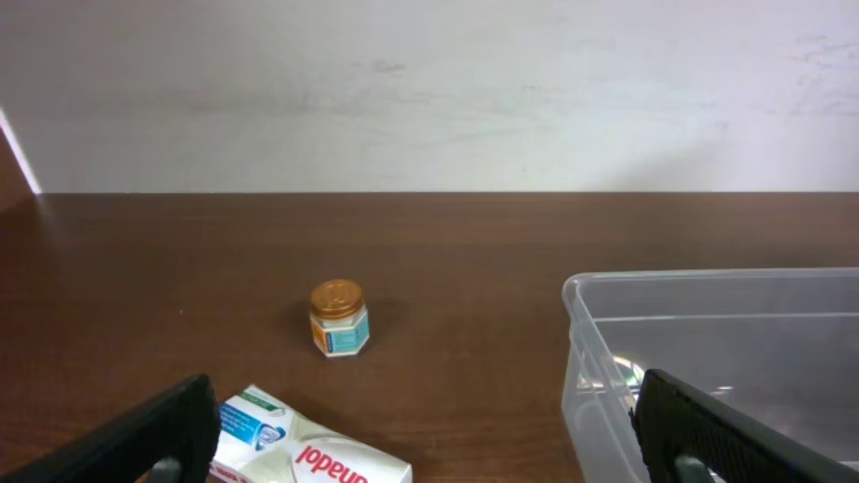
Q: distance camera the container at (749,330)
Answer in a sentence.
A: In this image, the depth of the container at (749,330) is roughly 0.288 metres.
Q: What's the actual width across the jar? Answer in a sentence.
A: The jar is roughly 0.043 metres across.
Q: What is the direct line distance between the white toothpaste box at (278,448) and the jar at (338,310)? Answer in a sentence.
A: The distance separating the white toothpaste box at (278,448) and the jar at (338,310) is roughly 0.107 metres.
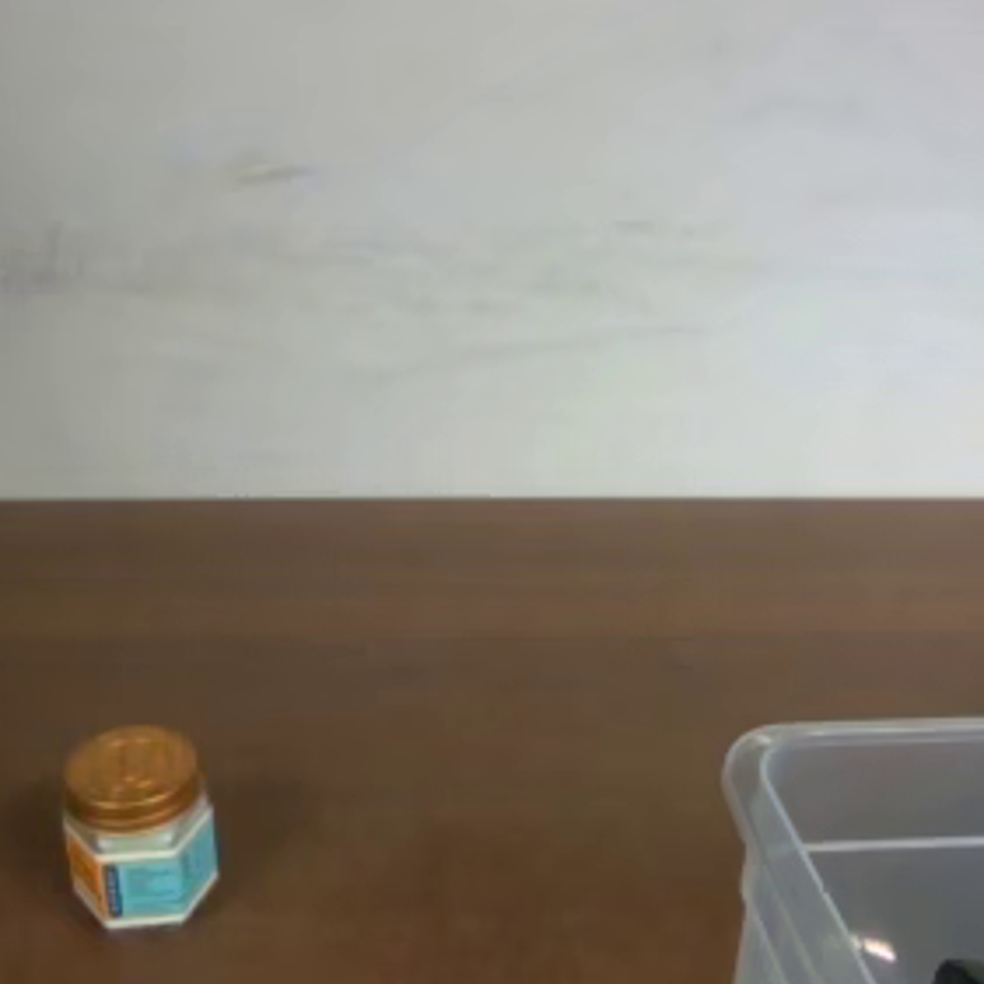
Q: distance camera the jar
Answer in a sentence.
A: In this image, the depth of the jar is roughly 0.324 metres.
